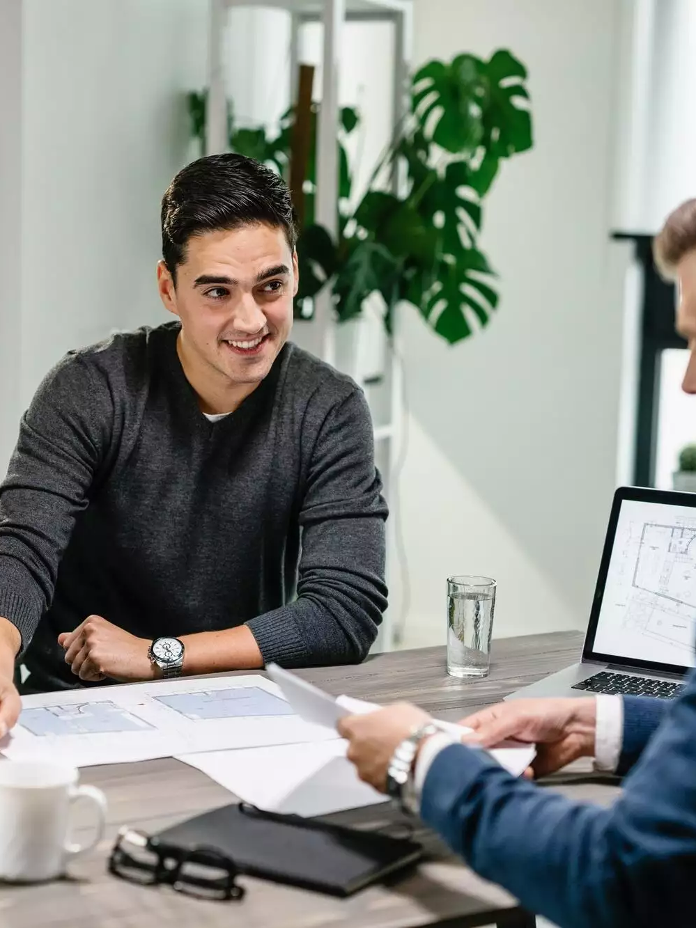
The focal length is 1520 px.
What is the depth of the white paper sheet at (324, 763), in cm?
148.6
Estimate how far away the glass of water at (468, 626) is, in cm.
196.6
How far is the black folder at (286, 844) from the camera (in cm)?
132.8
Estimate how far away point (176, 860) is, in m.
1.278
